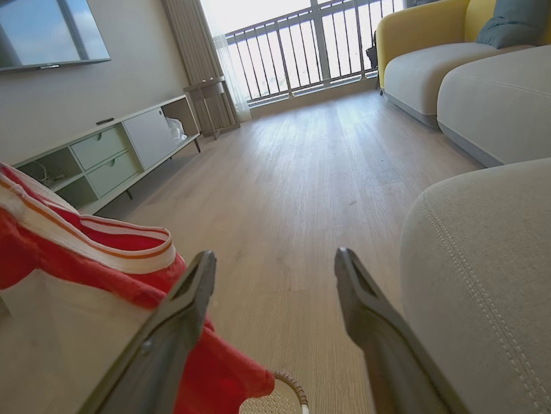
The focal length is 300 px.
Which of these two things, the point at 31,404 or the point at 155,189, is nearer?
the point at 31,404

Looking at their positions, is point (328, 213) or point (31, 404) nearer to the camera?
point (31, 404)

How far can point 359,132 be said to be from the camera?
6.512 ft

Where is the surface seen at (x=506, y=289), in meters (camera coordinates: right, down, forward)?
(0.206, 0.073, 0.263)

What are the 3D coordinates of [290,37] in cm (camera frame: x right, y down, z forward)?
(16.5, -187.8, 329.6)

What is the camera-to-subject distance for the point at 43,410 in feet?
2.258

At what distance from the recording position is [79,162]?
146.8cm

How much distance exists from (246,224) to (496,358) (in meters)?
1.075

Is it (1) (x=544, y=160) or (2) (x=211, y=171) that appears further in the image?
(2) (x=211, y=171)

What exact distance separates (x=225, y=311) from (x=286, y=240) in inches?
13.59

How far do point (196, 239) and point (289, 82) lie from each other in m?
2.850

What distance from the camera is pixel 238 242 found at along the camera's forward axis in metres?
1.155

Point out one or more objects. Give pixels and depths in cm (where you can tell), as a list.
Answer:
- railed window (309, 48)
- low pale cabinet (116, 156): 172.1 cm
- wooden floor (297, 174): 163.7 cm
- beige wall (129, 67): 244.0 cm
- television (2, 30): 140.5 cm
- grey seat (519, 283): 25.9 cm

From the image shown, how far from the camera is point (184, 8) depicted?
304.7 cm

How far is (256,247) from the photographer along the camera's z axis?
108.7cm

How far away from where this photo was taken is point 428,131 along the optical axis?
1683mm

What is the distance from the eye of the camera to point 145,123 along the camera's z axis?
1.988m

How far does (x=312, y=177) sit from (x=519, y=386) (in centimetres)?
135.1
